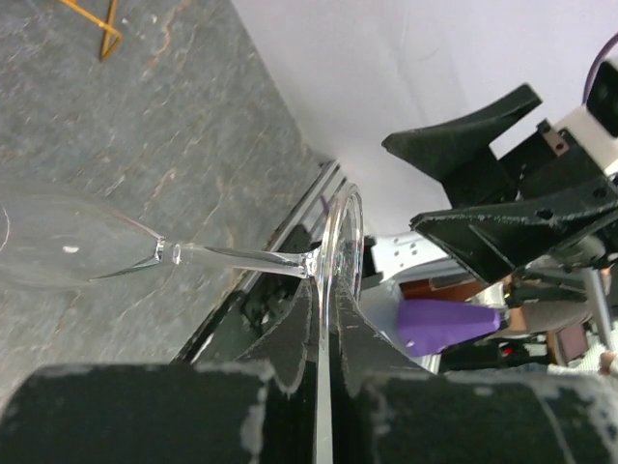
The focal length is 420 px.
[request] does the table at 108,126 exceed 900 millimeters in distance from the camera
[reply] No.
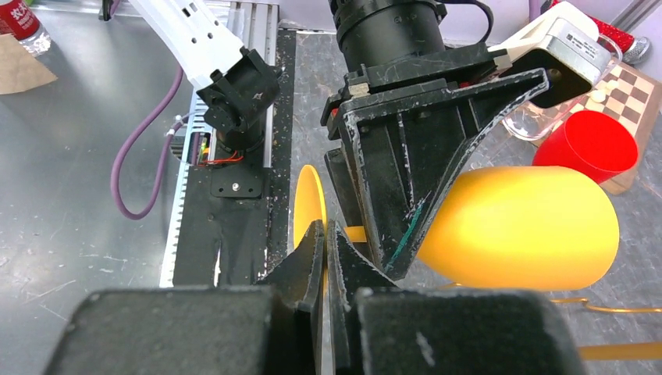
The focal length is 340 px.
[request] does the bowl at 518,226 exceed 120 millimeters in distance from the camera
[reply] Yes.
